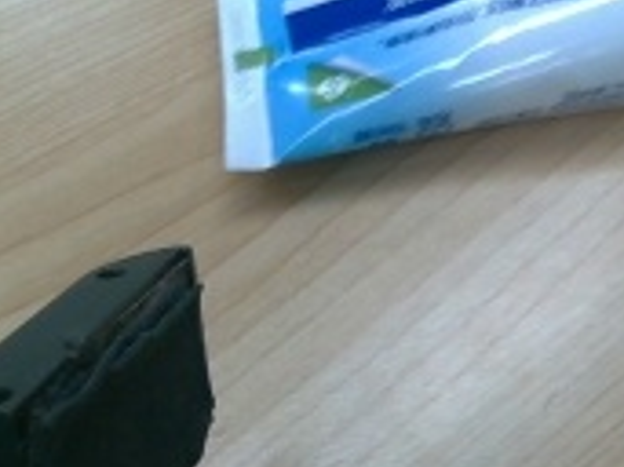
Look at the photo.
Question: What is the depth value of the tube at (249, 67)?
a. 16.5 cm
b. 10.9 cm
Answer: a.

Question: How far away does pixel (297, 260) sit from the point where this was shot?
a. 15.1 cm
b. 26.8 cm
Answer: a.

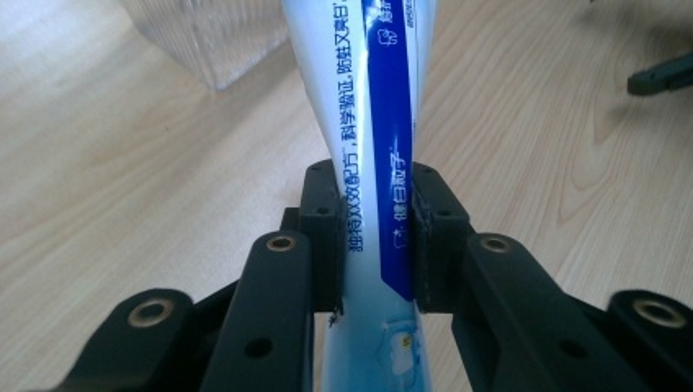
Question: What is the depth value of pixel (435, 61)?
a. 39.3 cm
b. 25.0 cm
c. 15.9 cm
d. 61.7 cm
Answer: b.

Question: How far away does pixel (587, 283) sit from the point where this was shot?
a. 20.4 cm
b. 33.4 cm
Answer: a.

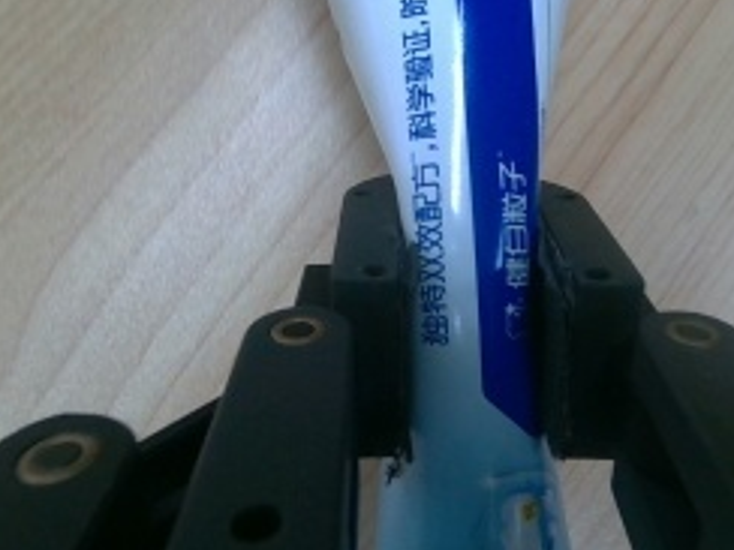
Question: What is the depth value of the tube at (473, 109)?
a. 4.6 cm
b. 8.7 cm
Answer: b.

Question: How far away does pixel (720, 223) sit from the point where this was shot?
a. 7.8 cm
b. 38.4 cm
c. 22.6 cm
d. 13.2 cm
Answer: d.

